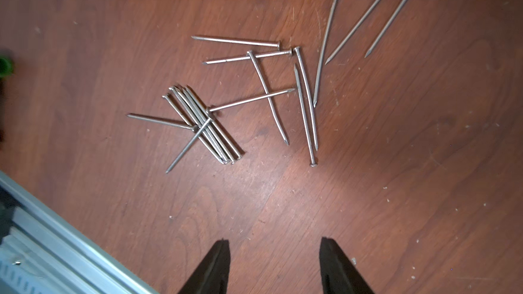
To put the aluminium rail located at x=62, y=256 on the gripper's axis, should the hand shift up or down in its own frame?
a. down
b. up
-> a. down
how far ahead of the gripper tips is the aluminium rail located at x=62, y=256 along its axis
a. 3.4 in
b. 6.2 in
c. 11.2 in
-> a. 3.4 in
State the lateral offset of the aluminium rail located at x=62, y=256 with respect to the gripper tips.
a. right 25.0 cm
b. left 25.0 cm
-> b. left 25.0 cm
